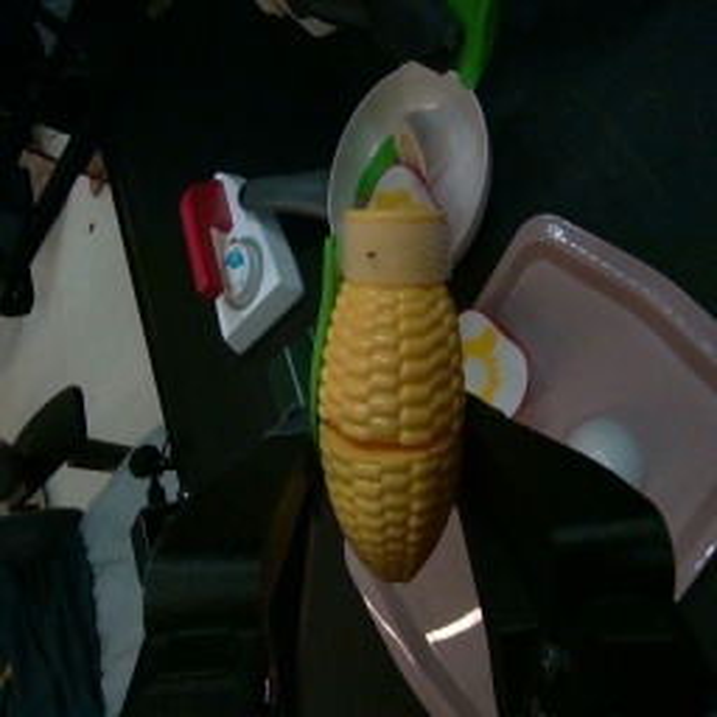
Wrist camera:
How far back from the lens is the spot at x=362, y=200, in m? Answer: 0.341 m
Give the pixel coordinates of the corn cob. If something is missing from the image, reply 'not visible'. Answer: x=387, y=393
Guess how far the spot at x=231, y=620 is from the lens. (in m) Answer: 0.057 m
